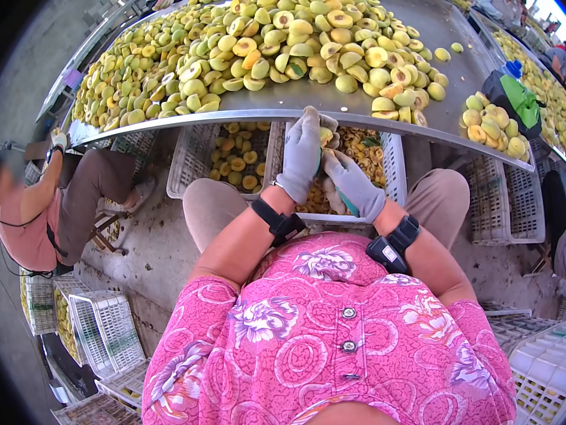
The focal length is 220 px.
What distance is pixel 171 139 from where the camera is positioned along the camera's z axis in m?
1.113

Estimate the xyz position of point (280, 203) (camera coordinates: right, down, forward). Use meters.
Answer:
(-0.004, -0.015, 0.344)

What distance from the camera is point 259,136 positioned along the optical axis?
983mm

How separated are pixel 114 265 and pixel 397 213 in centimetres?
141.6

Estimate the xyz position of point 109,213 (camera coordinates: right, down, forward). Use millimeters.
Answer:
(-1096, -3, 1043)

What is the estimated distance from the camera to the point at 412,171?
81.9cm

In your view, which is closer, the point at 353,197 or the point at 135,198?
the point at 353,197

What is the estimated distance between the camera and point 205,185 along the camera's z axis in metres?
0.511

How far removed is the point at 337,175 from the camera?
12.85 inches

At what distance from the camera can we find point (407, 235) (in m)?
0.293

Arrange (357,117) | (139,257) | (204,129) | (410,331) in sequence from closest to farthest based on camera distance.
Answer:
(410,331)
(357,117)
(204,129)
(139,257)

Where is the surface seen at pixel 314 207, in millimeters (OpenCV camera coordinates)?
(107, -18, 736)

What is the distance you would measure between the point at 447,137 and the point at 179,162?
2.749ft

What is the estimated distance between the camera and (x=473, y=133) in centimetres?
39.2

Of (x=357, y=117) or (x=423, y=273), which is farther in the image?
(x=357, y=117)

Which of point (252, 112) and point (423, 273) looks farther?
point (252, 112)

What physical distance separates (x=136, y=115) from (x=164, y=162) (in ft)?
1.721

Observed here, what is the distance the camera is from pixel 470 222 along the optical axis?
0.762 meters

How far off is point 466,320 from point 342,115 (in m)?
0.435

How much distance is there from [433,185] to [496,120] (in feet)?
1.187

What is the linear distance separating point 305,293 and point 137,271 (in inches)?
44.30

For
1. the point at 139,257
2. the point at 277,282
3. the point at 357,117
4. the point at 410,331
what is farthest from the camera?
the point at 139,257

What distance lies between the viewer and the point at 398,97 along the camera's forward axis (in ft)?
1.309
